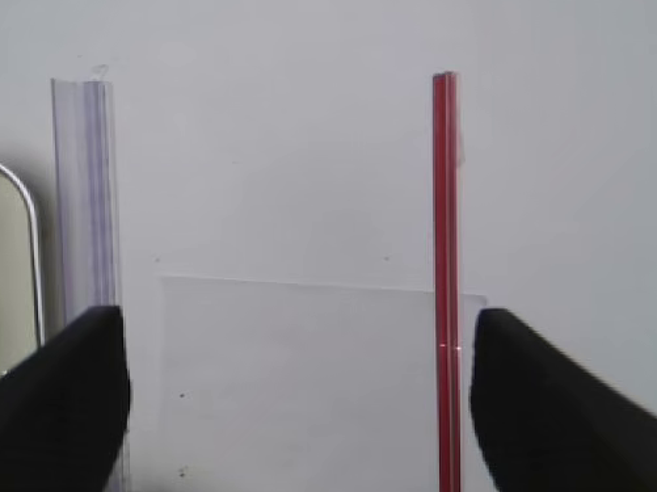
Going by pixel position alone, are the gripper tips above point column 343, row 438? Yes.
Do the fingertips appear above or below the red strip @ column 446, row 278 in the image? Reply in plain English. The fingertips appear below the red strip @ column 446, row 278 in the image.
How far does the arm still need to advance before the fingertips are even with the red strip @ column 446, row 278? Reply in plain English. Approx. 16.7 centimeters.
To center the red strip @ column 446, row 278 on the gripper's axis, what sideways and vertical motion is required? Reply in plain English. You'd move 7.0 centimeters to the right and 8.1 centimeters down.
